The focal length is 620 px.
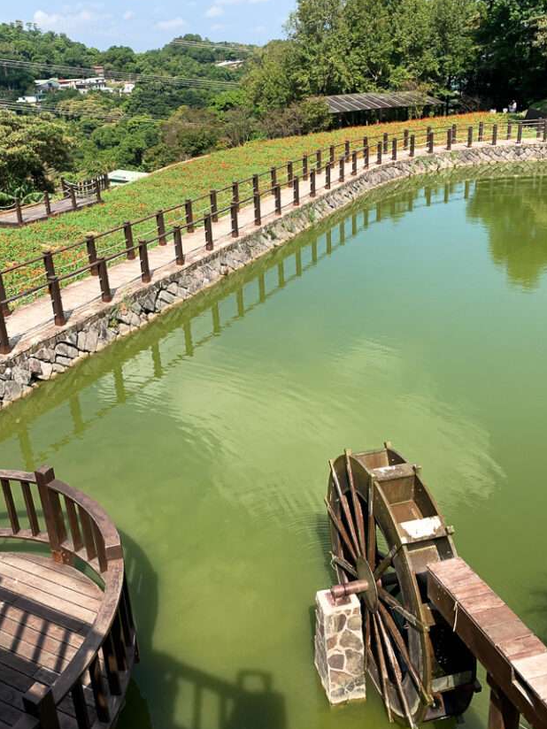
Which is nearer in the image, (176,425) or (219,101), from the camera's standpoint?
(176,425)

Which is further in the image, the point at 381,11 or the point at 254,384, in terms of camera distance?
the point at 381,11

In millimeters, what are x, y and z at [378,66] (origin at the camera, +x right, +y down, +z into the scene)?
(7657, -21768, 44788)

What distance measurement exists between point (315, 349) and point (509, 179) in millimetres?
18253

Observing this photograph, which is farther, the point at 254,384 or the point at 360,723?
the point at 254,384

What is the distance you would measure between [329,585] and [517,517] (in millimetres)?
2091

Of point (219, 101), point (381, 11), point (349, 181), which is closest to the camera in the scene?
point (349, 181)

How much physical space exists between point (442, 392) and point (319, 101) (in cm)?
3274

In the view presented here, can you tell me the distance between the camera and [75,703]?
10.9 feet

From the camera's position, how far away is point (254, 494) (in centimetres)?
685

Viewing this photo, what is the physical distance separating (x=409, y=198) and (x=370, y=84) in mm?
26355

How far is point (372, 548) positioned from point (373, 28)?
160 feet

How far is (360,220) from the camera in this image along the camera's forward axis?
64.6 feet

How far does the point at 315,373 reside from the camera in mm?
9485

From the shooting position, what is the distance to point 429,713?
13.4 ft

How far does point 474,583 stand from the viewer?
10.5 feet

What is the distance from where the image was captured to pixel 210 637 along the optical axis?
5.12 m

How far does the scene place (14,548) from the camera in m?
6.28

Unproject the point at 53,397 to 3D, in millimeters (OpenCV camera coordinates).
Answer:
(-3358, 503, 9464)

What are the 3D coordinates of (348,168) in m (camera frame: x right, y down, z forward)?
(3.09, -8.12, 25.49)

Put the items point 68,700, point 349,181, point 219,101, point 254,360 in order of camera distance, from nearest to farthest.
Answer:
1. point 68,700
2. point 254,360
3. point 349,181
4. point 219,101

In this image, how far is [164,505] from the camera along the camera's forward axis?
6.74 meters

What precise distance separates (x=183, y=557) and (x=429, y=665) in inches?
110
